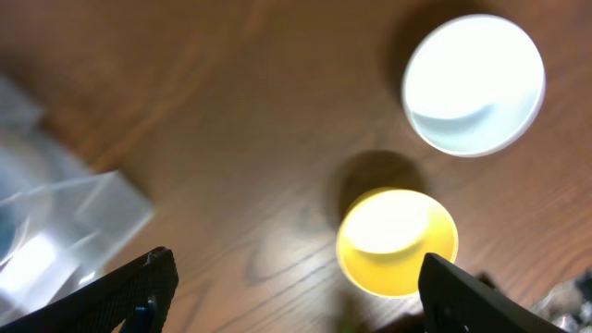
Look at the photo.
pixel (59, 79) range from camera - 33 cm
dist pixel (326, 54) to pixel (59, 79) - 29 cm
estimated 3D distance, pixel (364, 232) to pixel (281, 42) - 23 cm
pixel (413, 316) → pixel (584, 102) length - 30 cm
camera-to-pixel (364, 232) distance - 35 cm
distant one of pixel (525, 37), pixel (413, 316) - pixel (413, 316)
